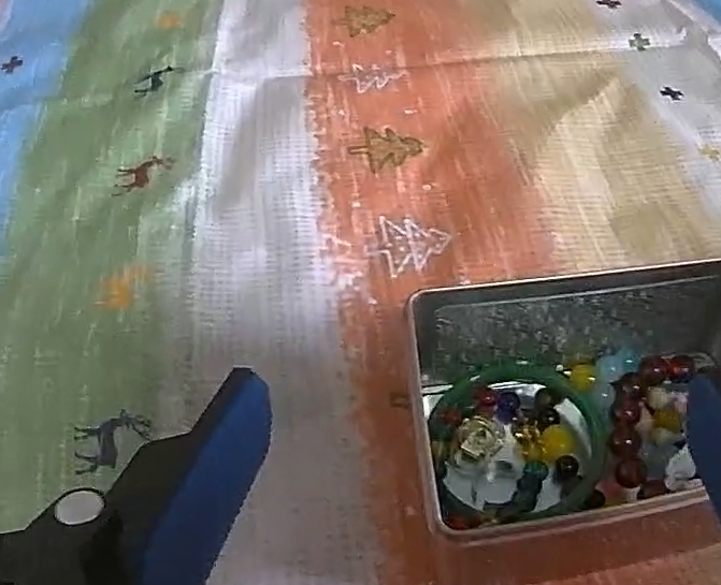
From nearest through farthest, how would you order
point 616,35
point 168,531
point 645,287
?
point 168,531 → point 645,287 → point 616,35

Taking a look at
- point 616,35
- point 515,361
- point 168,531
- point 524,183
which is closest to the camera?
point 168,531

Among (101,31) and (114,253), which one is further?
(101,31)

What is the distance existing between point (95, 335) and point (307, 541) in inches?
5.41

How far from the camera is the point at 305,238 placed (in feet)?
1.065

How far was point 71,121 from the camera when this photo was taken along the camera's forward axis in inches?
15.24

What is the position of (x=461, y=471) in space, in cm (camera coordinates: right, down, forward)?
(3.8, 7.2, 25.4)

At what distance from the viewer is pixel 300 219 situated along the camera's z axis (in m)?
0.333

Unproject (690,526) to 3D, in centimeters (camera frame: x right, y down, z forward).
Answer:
(10.6, 8.2, 19.2)

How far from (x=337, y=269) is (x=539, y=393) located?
111 mm

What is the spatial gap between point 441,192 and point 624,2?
256 mm

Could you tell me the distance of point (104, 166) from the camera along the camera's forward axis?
362 mm

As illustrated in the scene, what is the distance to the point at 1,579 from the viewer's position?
0.243 ft

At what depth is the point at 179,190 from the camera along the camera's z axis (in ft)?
1.139

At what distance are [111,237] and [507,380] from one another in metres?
0.211

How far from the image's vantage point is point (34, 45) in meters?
0.445

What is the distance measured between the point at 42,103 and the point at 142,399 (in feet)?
0.808

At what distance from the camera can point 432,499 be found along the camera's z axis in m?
0.180

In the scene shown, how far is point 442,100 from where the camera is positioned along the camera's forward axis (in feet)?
1.269

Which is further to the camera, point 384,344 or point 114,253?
point 114,253

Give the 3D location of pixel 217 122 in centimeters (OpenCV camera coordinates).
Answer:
(-8.7, -9.8, 37.9)

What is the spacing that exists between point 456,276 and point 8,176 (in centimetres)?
27.6
